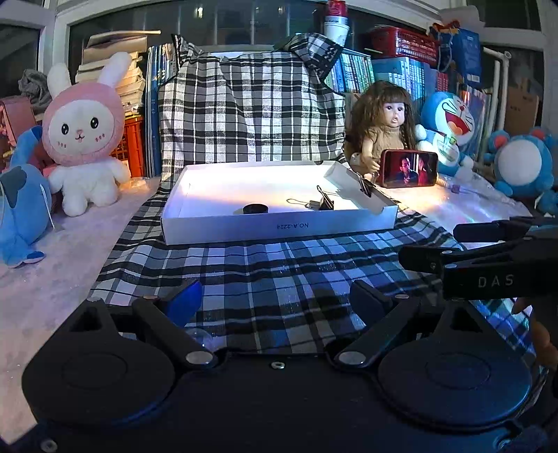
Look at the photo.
Is the spot at column 211, row 141 less than 100 centimetres from the camera? Reply YES or NO.
=> YES
which of the spot at column 103, row 289 and the spot at column 414, row 28 does the camera see from farther away
=> the spot at column 414, row 28
Find the distance between the spot at column 109, row 116 and the camera. No need to be exact. Say it as you would aloud.
=> thirty-five centimetres
which of the spot at column 469, row 49 and the spot at column 102, row 43 does the camera see from farther away
=> the spot at column 469, row 49
Find the depth of the spot at column 424, row 285. No need to be exact. Say it as you would aloud.
=> twenty-three centimetres
I need the actual distance from the spot at column 469, row 49 to the spot at column 109, row 116, not the on-screen one. No need to be exact. Say it as you would aloud.
=> one hundred one centimetres
If I drew a straight line from the spot at column 103, row 289 to the spot at column 424, row 285, how long would it be? No need to be exact. Say it as you would aloud.
=> thirty-two centimetres
